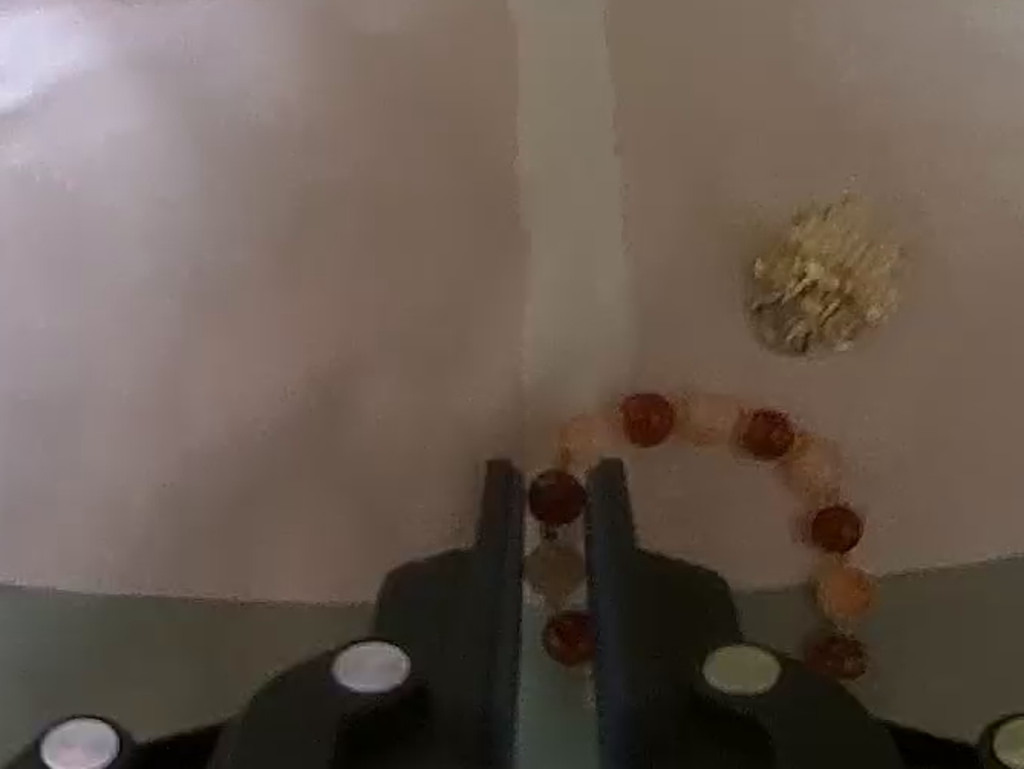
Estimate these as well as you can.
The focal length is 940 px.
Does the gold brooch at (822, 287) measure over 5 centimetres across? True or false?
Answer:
false
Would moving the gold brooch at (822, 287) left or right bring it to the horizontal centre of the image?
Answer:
left
